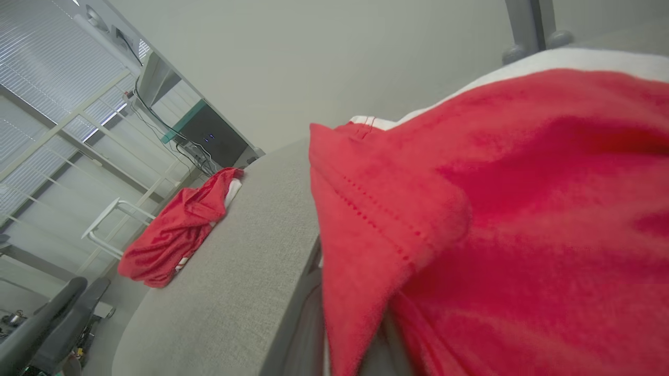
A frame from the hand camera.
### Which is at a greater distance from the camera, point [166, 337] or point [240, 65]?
point [240, 65]

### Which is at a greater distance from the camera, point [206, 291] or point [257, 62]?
point [257, 62]

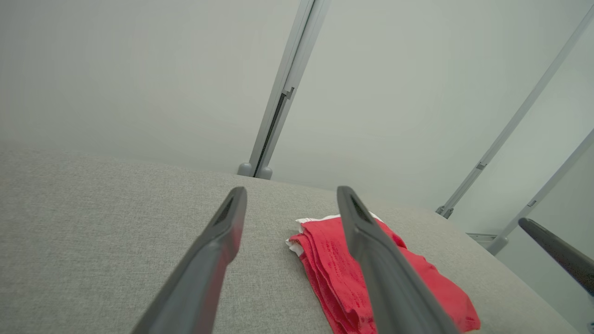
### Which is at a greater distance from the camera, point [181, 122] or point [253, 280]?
point [181, 122]

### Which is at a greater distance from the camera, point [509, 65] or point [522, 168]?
point [522, 168]

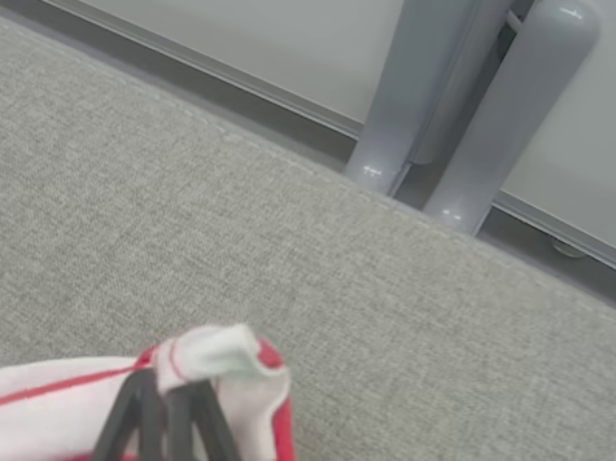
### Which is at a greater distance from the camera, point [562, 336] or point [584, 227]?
point [584, 227]

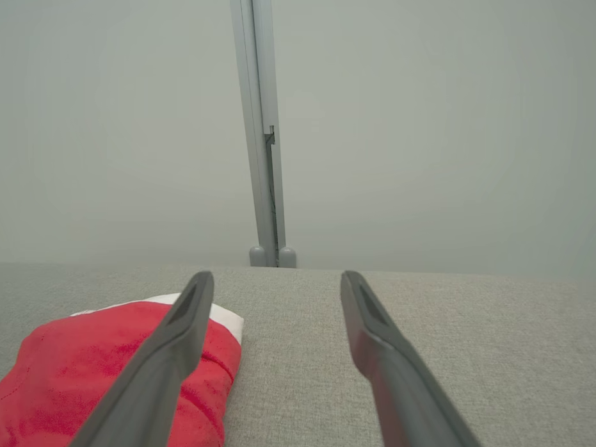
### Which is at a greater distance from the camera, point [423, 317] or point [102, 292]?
point [102, 292]

